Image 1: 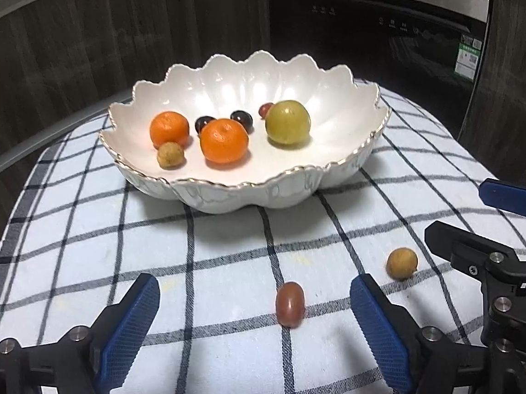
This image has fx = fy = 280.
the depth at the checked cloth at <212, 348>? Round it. 0.16 meters
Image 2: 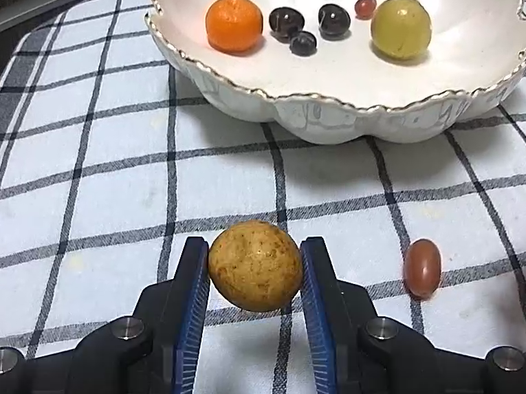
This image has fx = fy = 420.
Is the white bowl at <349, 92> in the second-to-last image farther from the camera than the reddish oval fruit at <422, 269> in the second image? yep
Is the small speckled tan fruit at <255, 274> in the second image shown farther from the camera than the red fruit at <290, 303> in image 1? nope
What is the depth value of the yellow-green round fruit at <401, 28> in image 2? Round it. 0.29 meters
